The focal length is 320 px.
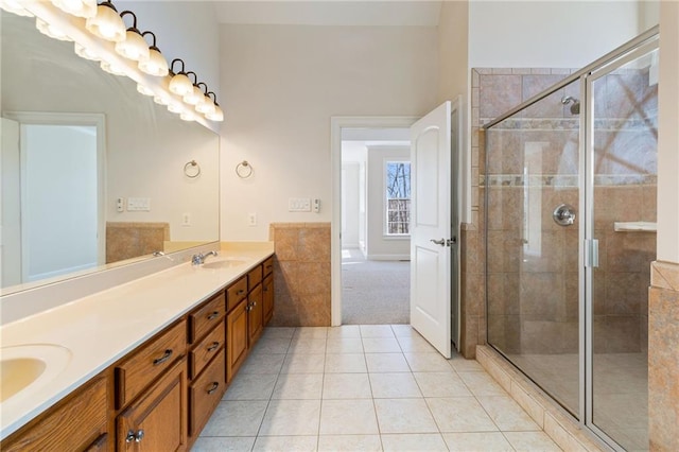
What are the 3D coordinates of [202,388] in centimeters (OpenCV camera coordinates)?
(-62, 73, 143)

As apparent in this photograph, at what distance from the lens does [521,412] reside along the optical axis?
1803 mm

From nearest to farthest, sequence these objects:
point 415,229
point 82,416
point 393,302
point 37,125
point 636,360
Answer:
point 82,416 → point 37,125 → point 636,360 → point 415,229 → point 393,302

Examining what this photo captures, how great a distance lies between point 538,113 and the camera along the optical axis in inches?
87.3

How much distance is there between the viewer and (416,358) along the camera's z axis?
2.46m

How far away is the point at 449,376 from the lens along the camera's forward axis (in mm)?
2195

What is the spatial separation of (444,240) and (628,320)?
132 cm

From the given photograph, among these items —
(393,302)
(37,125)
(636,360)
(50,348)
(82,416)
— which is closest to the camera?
(82,416)

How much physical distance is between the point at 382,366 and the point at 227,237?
1797 mm

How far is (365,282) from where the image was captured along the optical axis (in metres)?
4.91

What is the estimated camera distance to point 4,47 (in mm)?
1112

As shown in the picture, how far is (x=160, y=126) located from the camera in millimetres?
2152

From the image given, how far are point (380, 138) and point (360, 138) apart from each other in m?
0.41

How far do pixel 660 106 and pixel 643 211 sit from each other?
5.26 feet

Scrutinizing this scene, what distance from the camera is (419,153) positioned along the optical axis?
283 cm

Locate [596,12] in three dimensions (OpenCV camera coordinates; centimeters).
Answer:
(198, -164, 244)

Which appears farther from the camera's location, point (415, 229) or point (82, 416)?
point (415, 229)

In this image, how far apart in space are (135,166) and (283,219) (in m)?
1.38

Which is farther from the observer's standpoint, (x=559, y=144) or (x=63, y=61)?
(x=559, y=144)

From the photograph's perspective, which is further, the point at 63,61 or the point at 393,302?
the point at 393,302

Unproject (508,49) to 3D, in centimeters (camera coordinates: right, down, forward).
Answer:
(128, -133, 240)

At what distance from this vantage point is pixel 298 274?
3.03 m

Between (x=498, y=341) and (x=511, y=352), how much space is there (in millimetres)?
133
